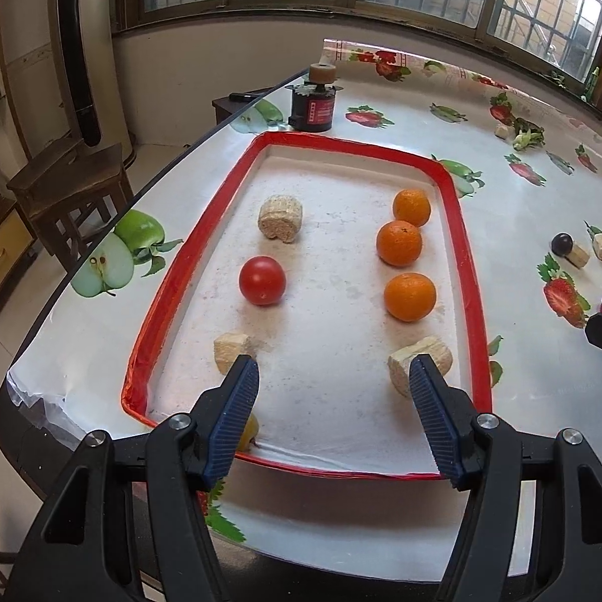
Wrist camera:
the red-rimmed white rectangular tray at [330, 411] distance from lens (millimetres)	169
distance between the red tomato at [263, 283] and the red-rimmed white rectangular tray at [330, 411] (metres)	0.088
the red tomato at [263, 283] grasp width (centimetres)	3.0
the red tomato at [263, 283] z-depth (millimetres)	190
